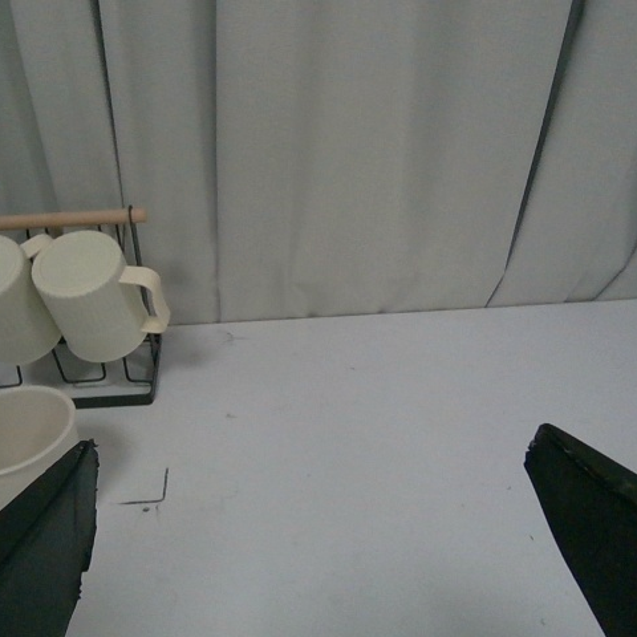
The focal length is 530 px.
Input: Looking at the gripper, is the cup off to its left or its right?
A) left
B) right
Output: A)
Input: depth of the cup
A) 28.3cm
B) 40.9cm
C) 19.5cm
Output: B)
